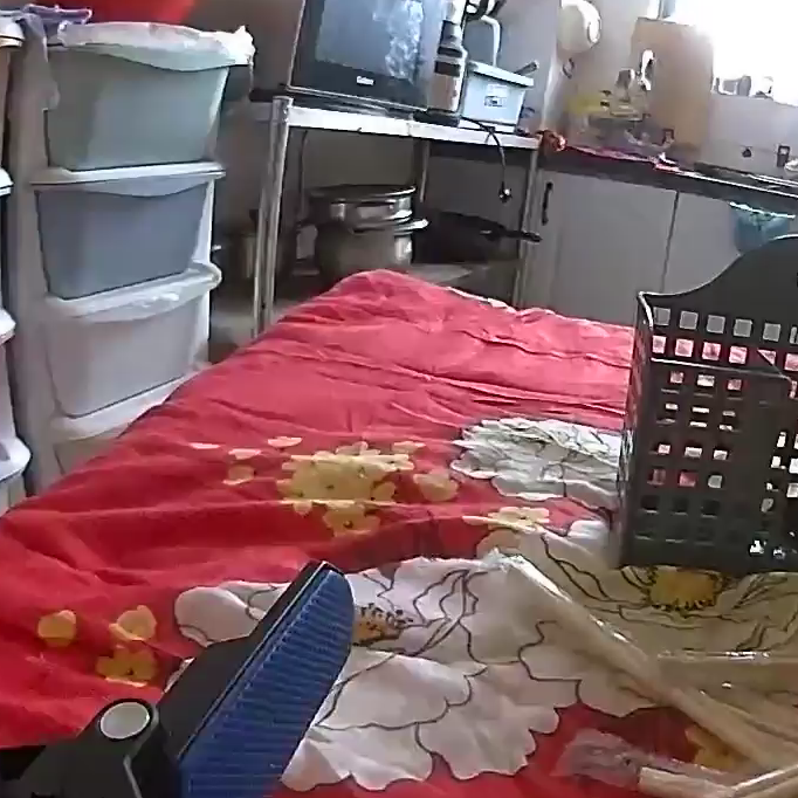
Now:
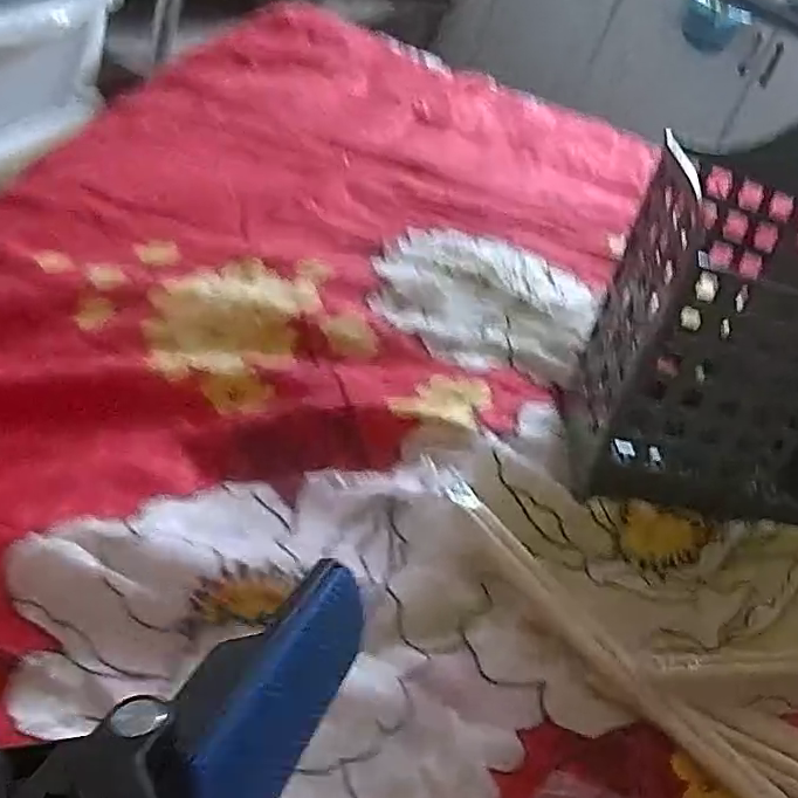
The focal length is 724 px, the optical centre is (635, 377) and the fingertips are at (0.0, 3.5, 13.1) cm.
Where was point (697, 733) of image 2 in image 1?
[711, 711]
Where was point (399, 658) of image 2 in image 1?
[466, 666]
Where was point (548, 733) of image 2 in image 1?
[580, 710]
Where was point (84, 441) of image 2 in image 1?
[235, 550]
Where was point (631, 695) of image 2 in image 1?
[652, 687]
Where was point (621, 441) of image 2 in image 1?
[640, 521]
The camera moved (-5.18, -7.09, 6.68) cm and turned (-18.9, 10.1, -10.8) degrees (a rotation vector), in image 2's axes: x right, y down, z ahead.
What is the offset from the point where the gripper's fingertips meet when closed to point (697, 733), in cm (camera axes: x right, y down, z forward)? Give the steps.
Match in image 1: (711, 711)
Lens distortion: large, but it has little effect on this depth
With the camera's turn undone = (711, 711) rotated by (18.9, -10.1, 10.8) degrees = (544, 449)
Shift in y = 449 - 733 = -284 px
Pixels from centre = 449 - 377 = 72 px
Depth = (focal length * move down - pixels from centre * move ahead) / shift = (724 * (-7.09) - 72 * 6.68) / (-284) = (-5133.16 - 480.96) / (-284) = -5614.12 / (-284) = 19.8 cm
Right of the camera: about 1.9 cm
Down from the camera: about 10.7 cm
From the fingertips = (right, down, depth) - fingertips = (1.9, 10.7, 19.8) - (0.0, 3.5, 13.1) = (1.9, 7.2, 6.7) cm
Would the fingertips close on that exact spot? no
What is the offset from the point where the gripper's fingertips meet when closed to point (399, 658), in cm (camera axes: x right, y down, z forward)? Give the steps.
Match in image 1: (466, 666)
Lens distortion: large, but it has little effect on this depth
With the camera's turn undone = (466, 666) rotated by (18.9, -10.1, 10.8) degrees = (310, 376)
Shift in y = 376 - 658 = -282 px
Pixels from centre = 376 - 377 = -1 px
Depth = (focal length * move down - pixels from centre * move ahead) / shift = (724 * (-7.09) - (-1) * 6.68) / (-282) = (-5133.16 - (-6.68)) / (-282) = -5126.48 / (-282) = 18.2 cm
Right of the camera: about -6.5 cm
Down from the camera: about 7.8 cm
From the fingertips = (right, down, depth) - fingertips = (-6.5, 7.8, 18.2) - (0.0, 3.5, 13.1) = (-6.5, 4.3, 5.1) cm
Would the fingertips close on that exact spot? no
